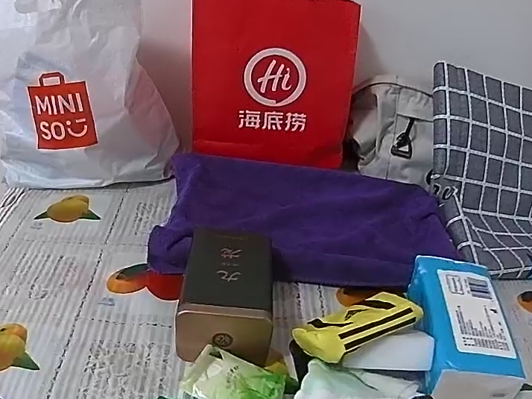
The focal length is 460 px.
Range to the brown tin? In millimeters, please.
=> About 376 mm.
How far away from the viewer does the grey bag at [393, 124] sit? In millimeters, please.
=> About 632 mm.
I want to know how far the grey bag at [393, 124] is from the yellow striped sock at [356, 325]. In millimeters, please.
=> About 420 mm.
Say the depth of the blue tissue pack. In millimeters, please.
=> About 358 mm.
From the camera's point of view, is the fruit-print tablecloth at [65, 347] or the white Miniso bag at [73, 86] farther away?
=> The white Miniso bag.
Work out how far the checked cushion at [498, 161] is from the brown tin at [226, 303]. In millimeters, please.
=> About 499 mm.
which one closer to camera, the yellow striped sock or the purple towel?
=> The yellow striped sock.
